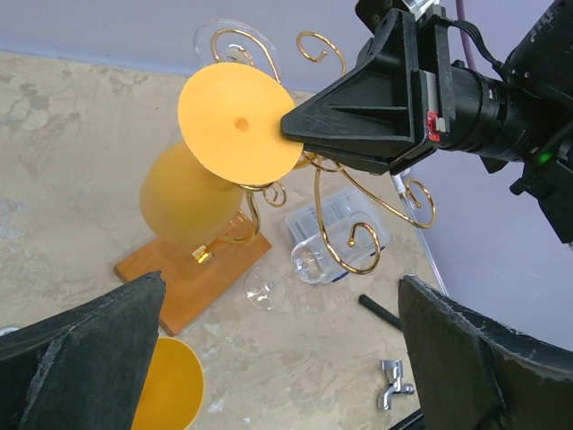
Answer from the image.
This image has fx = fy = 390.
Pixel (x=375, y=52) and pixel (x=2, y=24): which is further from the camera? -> pixel (x=2, y=24)
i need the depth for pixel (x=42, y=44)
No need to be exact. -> about 24 in
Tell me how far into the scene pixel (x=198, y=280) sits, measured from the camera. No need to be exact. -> about 22 in
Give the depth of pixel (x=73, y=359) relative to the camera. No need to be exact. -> about 3 in
